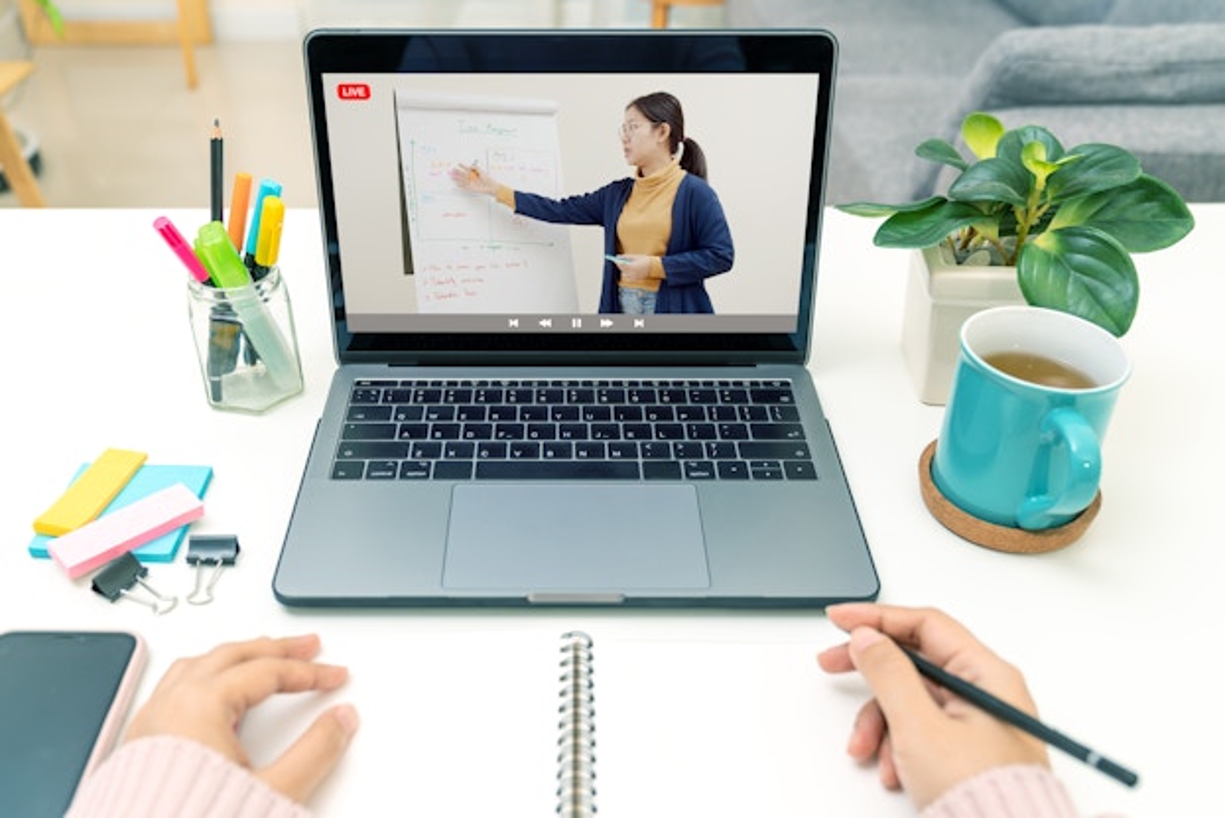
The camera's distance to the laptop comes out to 37.6 inches.
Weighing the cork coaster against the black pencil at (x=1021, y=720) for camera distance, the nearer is the black pencil.
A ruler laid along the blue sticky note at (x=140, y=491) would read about 4.2 inches.
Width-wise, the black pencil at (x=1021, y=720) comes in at 0.3 inches.
